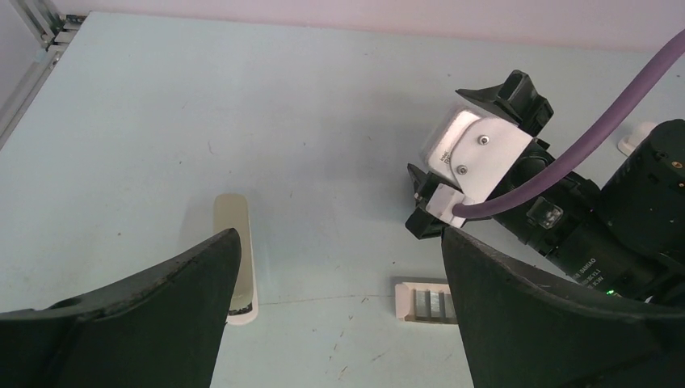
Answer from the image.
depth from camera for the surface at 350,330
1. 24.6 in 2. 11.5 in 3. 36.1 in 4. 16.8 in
2
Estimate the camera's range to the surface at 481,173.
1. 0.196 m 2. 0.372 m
1
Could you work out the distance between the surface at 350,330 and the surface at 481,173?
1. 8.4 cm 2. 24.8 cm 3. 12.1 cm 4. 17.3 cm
4
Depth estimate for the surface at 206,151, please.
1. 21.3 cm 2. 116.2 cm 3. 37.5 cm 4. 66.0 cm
3
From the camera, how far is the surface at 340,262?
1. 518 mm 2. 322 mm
2
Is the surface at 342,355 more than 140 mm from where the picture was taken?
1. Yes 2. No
1
